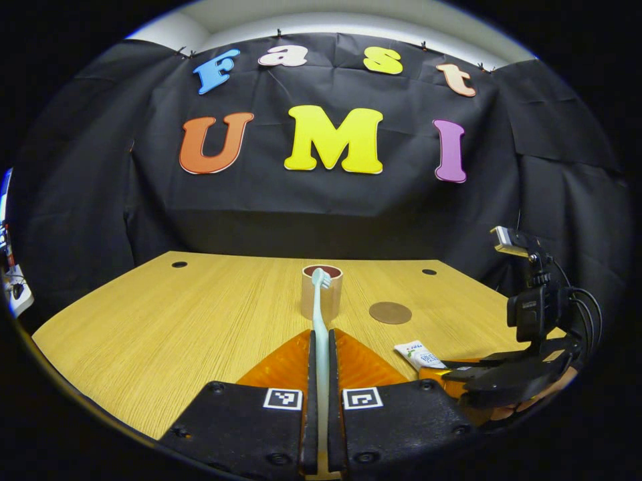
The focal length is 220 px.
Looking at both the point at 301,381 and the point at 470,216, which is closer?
the point at 301,381

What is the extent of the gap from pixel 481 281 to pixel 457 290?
0.364 m

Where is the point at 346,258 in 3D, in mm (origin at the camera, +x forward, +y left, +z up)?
(708, -84, -70)

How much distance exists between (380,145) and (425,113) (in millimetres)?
281

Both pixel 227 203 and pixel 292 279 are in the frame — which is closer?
pixel 292 279

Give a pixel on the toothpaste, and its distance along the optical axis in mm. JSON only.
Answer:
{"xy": [419, 354], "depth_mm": 227}

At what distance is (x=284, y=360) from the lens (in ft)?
0.309

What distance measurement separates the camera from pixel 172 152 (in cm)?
57.1

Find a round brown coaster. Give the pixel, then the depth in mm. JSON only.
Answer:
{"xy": [390, 312], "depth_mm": 370}

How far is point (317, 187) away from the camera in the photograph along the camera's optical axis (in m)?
0.640

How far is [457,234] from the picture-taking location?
2.237ft

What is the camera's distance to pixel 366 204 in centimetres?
64.9

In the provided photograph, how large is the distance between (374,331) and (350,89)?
0.842 metres

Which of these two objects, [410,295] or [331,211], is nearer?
[410,295]

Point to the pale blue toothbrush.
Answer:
(319,314)

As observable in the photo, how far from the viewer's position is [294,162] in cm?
62.5

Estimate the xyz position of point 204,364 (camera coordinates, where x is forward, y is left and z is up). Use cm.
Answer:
(20.0, 15.1, -17.9)

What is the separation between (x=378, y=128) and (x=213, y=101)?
0.622 m

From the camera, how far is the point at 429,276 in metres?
0.554

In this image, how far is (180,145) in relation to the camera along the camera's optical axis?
0.575 meters
